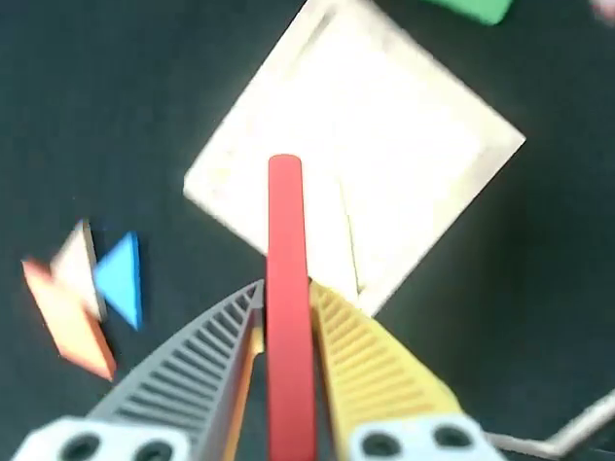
The square wooden tray seen at [455, 124] is how far from the camera (mm)? Leave out the unit.
218

distance from camera to point [29, 53] (mm)? Leave out the unit.
227

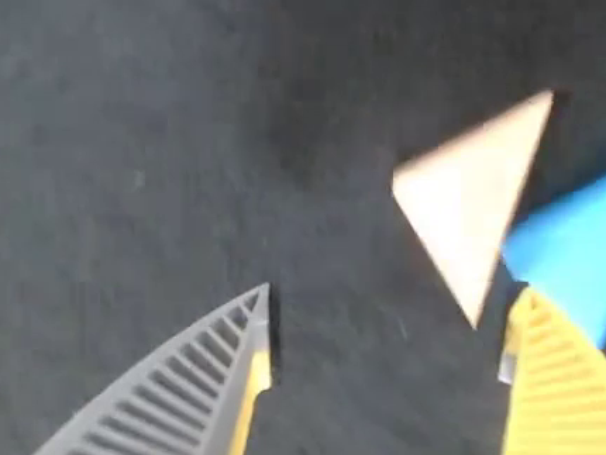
The light blue triangle seen at [586, 238] is how far from the camera (mm)? Leave out the unit.
130

distance from camera to point [322, 119] (mm)? Leave out the unit.
135

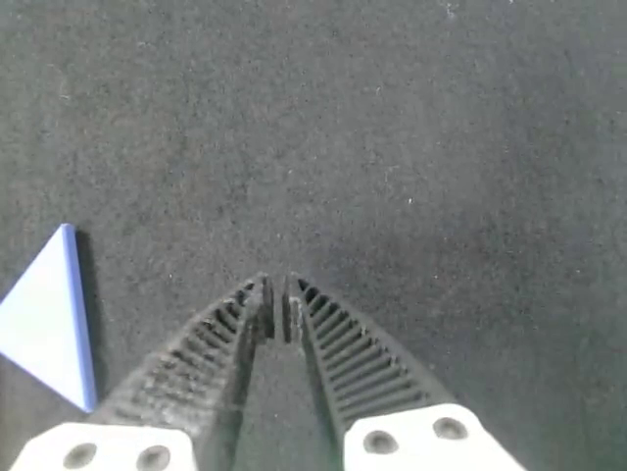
The pale blue triangle seen at [43, 318] is how far from the camera (mm)? Leave out the unit.
152

distance from camera to point [390, 452] (mm)? Leave out the unit.
73

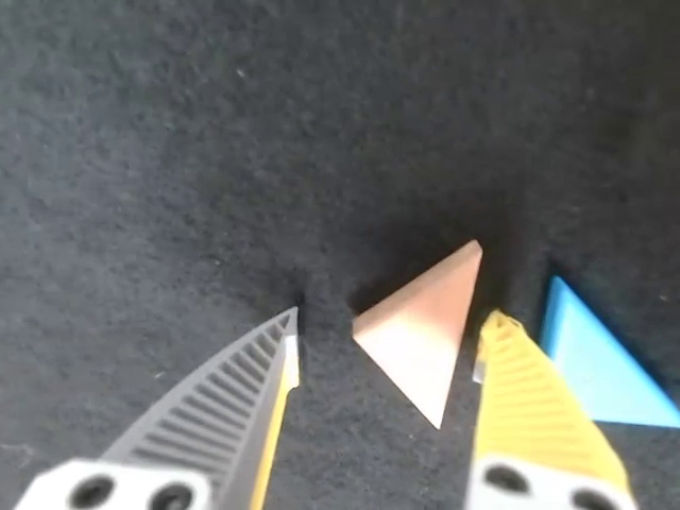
The blue triangle seen at [592, 358] is how far from the camera (mm)? Leave out the unit.
113

distance from camera to point [227, 452] (mm)? Leave out the unit.
80

